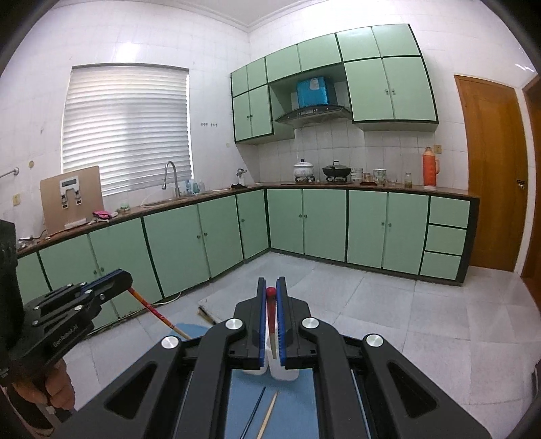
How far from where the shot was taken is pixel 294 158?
8.352ft

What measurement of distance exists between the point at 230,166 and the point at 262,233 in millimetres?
960

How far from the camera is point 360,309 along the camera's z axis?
127.4cm

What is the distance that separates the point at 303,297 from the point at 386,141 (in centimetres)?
175.2

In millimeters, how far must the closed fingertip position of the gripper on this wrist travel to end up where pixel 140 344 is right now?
1402

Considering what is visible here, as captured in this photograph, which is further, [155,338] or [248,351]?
[155,338]

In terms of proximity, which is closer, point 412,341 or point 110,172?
point 412,341

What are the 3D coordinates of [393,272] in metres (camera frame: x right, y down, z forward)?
(1.098, 0.380, 1.596)

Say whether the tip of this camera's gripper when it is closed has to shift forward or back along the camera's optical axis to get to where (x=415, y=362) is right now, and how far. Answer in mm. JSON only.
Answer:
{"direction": "forward", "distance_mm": 595}

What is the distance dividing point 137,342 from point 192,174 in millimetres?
1758

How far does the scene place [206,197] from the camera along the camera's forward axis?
169.5cm

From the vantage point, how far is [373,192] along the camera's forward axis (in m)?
1.544

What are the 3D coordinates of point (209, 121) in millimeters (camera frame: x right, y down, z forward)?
(-732, -1306, 2168)

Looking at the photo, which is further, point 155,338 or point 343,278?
point 343,278

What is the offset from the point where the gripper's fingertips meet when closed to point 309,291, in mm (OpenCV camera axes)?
(310, 454, 1459)

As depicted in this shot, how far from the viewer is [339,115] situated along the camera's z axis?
1.784m

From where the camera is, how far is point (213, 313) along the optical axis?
1.387m

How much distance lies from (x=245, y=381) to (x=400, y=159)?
7.294ft

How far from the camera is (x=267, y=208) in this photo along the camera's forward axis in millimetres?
2327

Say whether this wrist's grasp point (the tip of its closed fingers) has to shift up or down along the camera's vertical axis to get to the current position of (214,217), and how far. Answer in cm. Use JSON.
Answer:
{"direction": "up", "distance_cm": 14.1}

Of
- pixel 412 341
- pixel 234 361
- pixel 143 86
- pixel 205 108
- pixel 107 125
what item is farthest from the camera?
pixel 205 108

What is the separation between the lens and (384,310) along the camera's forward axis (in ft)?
3.980

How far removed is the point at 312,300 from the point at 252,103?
2.230 m

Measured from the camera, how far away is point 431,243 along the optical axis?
1.305 metres

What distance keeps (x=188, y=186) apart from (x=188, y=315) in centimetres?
134.5

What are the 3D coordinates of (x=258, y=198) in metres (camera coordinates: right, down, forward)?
(-0.133, -0.339, 2.216)

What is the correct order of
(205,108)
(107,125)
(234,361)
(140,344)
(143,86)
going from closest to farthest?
1. (234,361)
2. (140,344)
3. (107,125)
4. (143,86)
5. (205,108)
